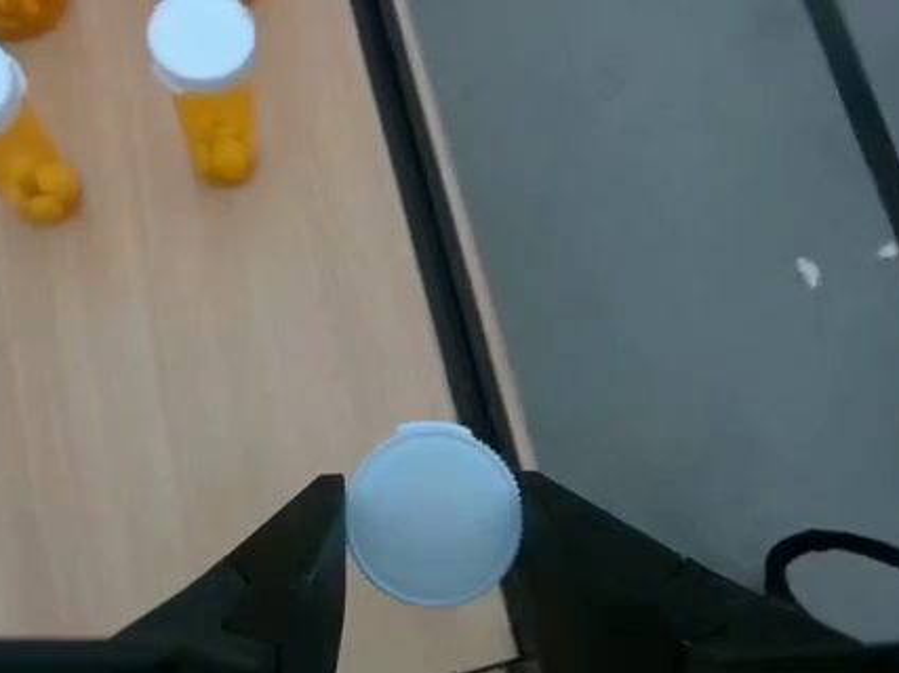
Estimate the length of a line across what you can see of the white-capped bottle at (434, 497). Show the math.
Physical size ~ 2.7 cm
Opposite edges: (434, 421), (434, 604)
Size in pixels = 604 - 421 = 183 px
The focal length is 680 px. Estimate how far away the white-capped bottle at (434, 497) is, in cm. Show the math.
Depth = focal length * physical size / size in pixels = 680 * 2.7 / 183 = 10.0 cm
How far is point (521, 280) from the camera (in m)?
1.17
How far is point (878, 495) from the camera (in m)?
1.16
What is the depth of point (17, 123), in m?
0.17
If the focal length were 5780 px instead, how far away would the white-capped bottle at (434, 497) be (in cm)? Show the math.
Depth = focal length * physical size / size in pixels = 5780 * 2.7 / 183 = 85.3 cm
